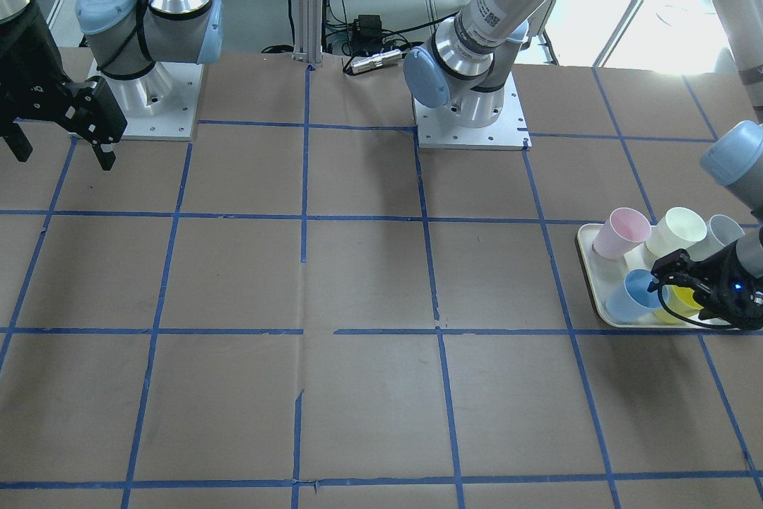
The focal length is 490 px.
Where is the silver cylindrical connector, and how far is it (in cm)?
(374, 61), 117.9 cm
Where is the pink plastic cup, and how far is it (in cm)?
(624, 227), 93.7 cm
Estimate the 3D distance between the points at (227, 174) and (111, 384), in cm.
45.6
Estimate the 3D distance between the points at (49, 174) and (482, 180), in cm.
88.8
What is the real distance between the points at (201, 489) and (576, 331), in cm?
67.3
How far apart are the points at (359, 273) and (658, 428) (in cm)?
55.2
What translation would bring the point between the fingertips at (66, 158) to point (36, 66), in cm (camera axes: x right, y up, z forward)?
3.9, 5.4, -11.7
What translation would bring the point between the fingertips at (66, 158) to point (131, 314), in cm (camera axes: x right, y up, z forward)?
-6.8, -20.6, 32.0
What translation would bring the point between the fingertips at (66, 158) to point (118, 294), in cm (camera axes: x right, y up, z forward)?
-9.6, -17.2, 33.5
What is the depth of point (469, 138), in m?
1.085
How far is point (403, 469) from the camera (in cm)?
74.7
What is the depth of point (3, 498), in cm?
70.2
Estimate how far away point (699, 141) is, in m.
1.121
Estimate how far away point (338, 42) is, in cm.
225.5
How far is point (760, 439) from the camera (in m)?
0.799
